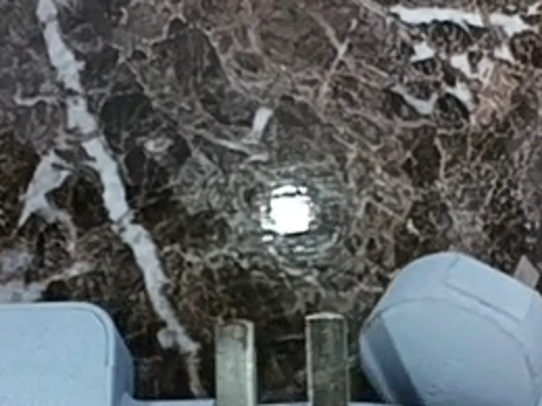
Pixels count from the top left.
Can you tell me whether the surface at (59, 311) or the surface at (240, 265) is closer to the camera? -> The surface at (59, 311)
quick check: the surface at (136, 379) or the surface at (482, 21) closer to cam? -> The surface at (136, 379)
Checking: how far is the surface at (540, 211) from my camera right now? -> Approximately 166 mm
